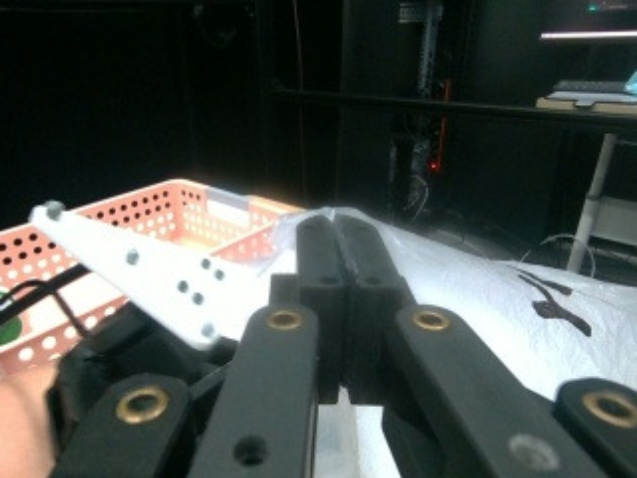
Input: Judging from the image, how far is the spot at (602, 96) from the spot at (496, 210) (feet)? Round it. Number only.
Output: 3
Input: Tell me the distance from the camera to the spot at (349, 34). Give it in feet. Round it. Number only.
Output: 5
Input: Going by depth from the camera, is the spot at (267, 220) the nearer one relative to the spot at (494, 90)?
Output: Yes
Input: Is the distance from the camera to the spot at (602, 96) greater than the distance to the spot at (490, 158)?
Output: No
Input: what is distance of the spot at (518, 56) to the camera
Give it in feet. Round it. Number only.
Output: 6
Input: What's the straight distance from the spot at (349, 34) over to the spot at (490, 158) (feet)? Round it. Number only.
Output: 3
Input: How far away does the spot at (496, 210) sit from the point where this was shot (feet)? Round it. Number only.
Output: 6
